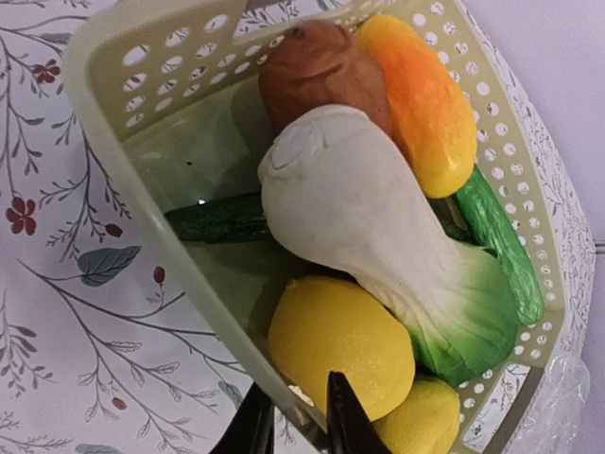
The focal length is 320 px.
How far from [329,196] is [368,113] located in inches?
1.91

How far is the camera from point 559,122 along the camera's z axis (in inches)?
15.75

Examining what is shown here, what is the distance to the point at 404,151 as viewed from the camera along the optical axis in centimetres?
15.4

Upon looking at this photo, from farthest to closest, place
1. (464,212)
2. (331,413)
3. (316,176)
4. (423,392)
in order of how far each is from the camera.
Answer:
(464,212), (423,392), (316,176), (331,413)

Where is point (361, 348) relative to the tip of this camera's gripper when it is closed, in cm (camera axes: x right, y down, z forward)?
(2.5, -0.1, 2.9)

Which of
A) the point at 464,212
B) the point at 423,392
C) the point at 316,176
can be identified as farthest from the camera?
the point at 464,212

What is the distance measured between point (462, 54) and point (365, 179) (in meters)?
0.130

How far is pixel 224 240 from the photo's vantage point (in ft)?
0.476

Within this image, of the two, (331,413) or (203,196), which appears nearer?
(331,413)

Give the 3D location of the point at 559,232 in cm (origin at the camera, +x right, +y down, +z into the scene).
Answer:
(41.1, 1.5, 39.7)

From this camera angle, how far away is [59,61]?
0.123m

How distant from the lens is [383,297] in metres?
0.132

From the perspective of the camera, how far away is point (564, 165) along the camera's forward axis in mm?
447

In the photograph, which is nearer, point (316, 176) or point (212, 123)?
point (316, 176)

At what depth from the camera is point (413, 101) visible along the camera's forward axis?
0.143 m

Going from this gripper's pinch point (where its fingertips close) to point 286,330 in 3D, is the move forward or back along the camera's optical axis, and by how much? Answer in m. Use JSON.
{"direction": "forward", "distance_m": 0.037}

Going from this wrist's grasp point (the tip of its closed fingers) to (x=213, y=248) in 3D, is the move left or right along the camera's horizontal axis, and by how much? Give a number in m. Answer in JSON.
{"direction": "left", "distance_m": 0.042}

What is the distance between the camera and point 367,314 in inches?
5.05

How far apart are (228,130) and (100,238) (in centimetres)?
8.4

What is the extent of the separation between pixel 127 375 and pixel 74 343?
3.0 cm

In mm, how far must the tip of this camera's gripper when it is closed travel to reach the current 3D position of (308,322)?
36

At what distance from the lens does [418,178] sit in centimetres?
15.9

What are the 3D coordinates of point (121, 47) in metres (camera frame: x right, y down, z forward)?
(-0.055, -0.054, 0.079)

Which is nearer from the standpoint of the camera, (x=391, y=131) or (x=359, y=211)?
(x=359, y=211)

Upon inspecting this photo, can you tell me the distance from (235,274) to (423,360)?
0.345 feet

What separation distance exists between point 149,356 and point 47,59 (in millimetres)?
165

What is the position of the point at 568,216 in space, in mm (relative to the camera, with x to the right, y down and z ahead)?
(473, -12, 431)
